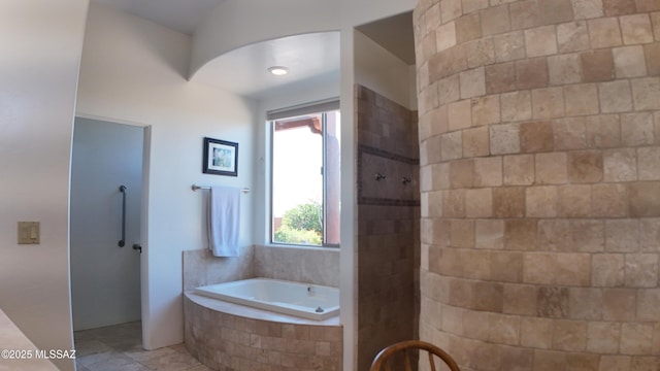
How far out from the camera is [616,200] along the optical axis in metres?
1.31

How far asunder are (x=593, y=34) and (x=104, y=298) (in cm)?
465

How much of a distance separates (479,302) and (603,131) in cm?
74

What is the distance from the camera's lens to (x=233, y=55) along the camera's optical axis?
329 cm

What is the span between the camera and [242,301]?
3227mm

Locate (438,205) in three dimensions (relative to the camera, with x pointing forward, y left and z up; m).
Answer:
(1.69, -0.46, -0.09)

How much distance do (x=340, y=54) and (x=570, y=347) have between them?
7.17ft

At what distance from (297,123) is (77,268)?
2698 millimetres

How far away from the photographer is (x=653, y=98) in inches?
50.7

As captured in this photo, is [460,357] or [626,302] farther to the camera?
[460,357]

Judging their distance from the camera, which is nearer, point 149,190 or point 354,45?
point 354,45

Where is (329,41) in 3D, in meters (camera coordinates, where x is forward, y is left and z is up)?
(2.96, 0.00, 1.08)

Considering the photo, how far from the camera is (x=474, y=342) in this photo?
4.99 feet

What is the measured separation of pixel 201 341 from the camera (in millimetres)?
3227

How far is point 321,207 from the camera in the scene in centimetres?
401

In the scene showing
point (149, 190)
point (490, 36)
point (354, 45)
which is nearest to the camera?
point (490, 36)

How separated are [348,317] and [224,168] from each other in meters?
2.19

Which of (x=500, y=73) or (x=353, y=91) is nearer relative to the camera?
(x=500, y=73)

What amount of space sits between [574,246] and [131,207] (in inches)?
171

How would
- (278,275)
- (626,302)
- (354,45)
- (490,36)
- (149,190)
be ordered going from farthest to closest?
(278,275), (149,190), (354,45), (490,36), (626,302)

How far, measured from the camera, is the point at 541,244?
4.56 feet

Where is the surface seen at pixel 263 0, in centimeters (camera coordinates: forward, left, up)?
(309, 52, 144)

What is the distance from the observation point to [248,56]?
10.8 feet
